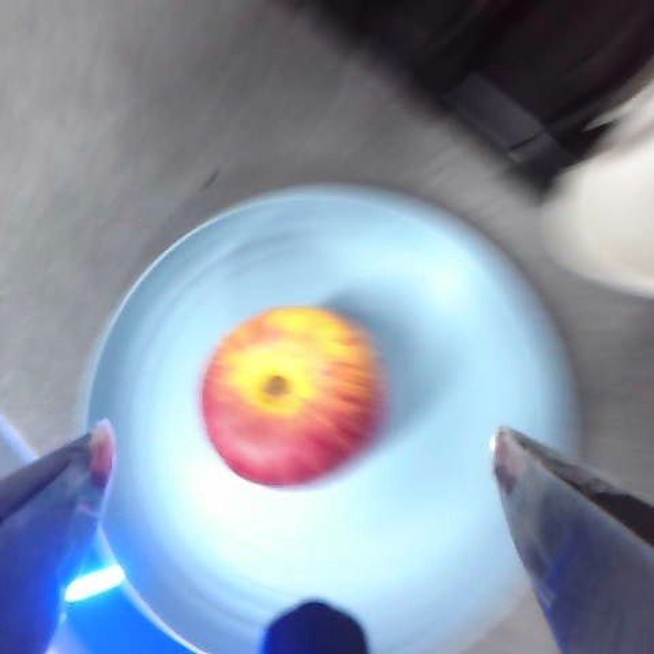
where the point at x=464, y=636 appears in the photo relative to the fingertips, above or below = below
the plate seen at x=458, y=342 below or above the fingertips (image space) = above
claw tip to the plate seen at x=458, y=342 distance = 148 mm
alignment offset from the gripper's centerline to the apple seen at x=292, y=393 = left: 4 mm / down: 25 mm
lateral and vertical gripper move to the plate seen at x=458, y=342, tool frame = right: 67 mm / down: 30 mm
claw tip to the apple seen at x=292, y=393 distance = 75 mm
